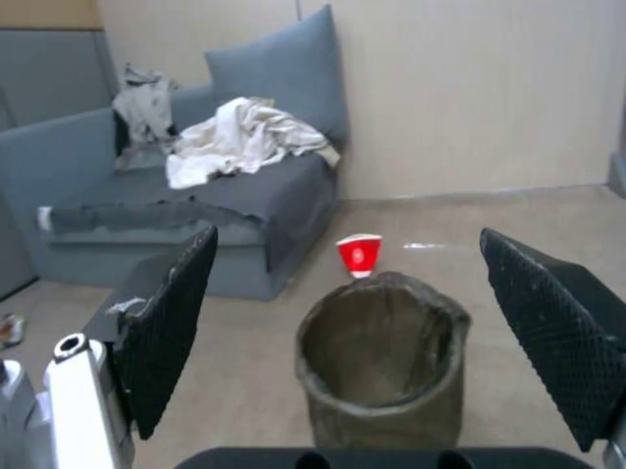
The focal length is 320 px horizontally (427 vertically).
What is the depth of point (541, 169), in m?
1.360
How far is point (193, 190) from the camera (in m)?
1.147
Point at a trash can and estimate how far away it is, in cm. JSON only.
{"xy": [381, 365], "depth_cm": 61.0}
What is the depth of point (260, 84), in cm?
143.8
